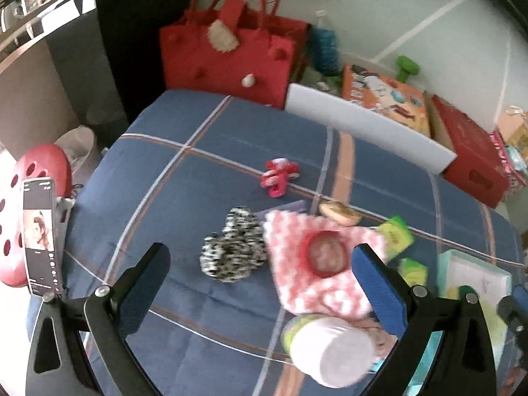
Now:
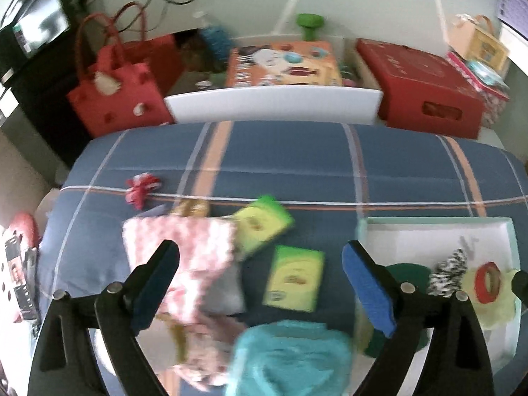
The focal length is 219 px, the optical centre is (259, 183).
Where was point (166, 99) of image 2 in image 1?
[290, 86]
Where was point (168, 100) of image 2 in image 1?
[291, 87]
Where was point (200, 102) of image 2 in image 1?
[324, 104]
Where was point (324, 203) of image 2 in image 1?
[421, 231]
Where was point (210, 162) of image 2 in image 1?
[344, 170]
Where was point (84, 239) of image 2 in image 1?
[180, 212]
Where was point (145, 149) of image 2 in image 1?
[266, 129]
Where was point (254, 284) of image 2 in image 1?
hidden
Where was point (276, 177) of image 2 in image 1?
[394, 202]
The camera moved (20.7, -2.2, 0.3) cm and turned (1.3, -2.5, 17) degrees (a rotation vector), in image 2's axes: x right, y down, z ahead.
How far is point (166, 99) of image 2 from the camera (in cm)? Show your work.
Same point in image 1: (290, 86)
Lens distortion: too large to triangulate
Estimated depth ≈ 38.8 cm
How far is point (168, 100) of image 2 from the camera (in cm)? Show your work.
Same point in image 1: (291, 87)
Lens distortion: too large to triangulate
Estimated depth ≈ 38.8 cm
